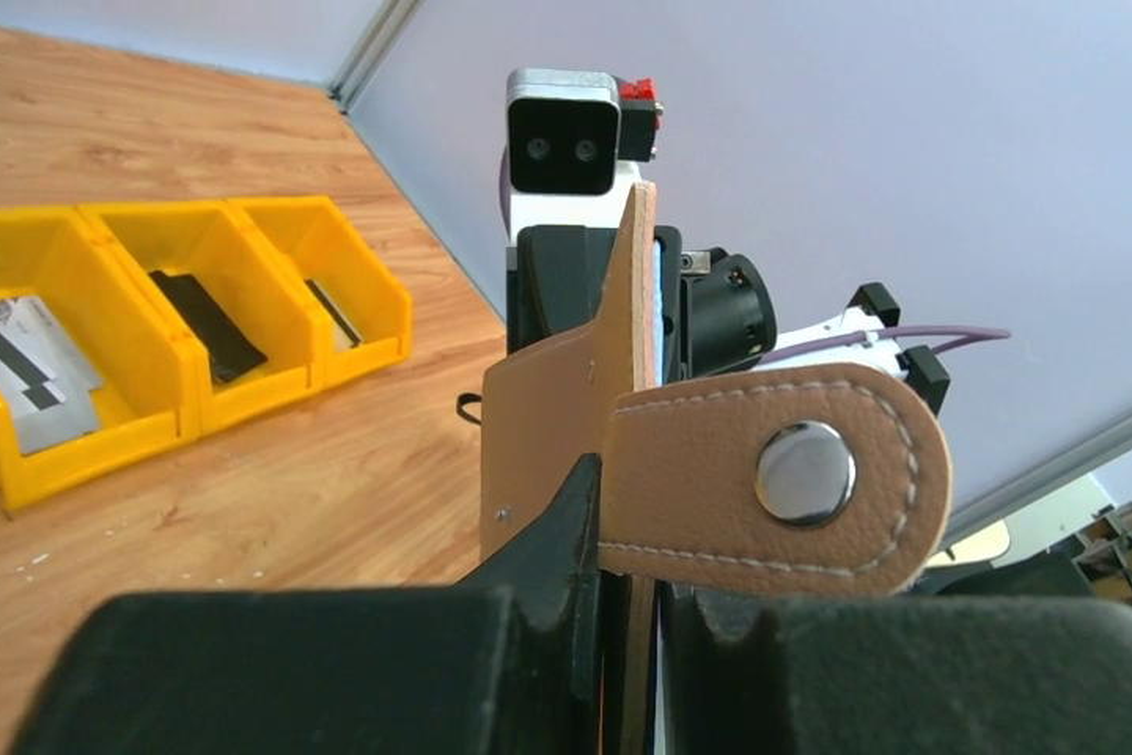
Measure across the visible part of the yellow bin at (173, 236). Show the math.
True size ≈ 18.5 cm
Edge pixels: (167, 204), (280, 405)
Size in the image = √((280 − 167)² + (405 − 204)²) = 231 px
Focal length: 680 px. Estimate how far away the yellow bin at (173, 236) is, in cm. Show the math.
Distance from the camera = focal length × true size / size in the image = 680 × 18.5 / 231 = 54.5 cm
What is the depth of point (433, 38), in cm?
96.0
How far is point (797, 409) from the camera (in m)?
0.074
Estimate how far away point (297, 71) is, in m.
0.928
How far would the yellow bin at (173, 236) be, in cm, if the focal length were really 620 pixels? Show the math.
Distance from the camera = focal length × true size / size in the image = 620 × 18.5 / 231 = 49.7 cm
